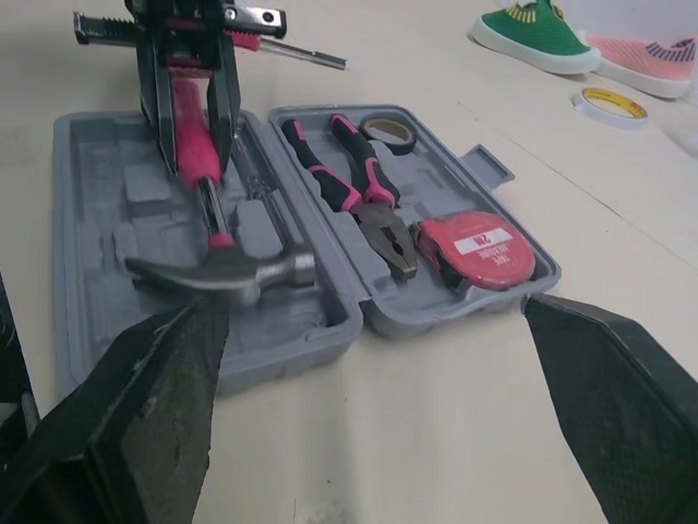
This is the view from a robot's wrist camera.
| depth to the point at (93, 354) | 0.17 metres |
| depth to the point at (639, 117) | 0.51 metres |
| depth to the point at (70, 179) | 0.23 metres |
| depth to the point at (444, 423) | 0.19 metres |
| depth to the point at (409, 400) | 0.20 metres |
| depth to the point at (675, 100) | 0.60 metres |
